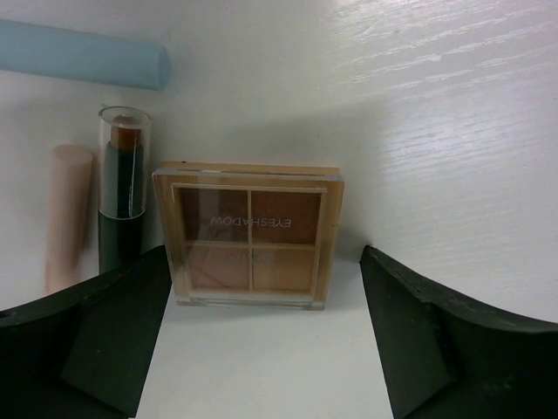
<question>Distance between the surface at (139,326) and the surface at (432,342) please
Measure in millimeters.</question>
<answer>My estimate is 90 millimeters.</answer>
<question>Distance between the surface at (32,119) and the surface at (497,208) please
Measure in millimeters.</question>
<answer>My estimate is 177 millimeters.</answer>
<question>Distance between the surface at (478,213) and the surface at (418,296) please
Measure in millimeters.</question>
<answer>My estimate is 69 millimeters.</answer>
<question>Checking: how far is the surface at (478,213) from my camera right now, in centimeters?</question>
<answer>Approximately 13.7 centimeters.</answer>
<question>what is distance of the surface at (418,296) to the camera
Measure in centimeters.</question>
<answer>That's 8.8 centimeters.</answer>
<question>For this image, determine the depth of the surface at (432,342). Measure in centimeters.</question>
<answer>Roughly 7.7 centimeters.</answer>
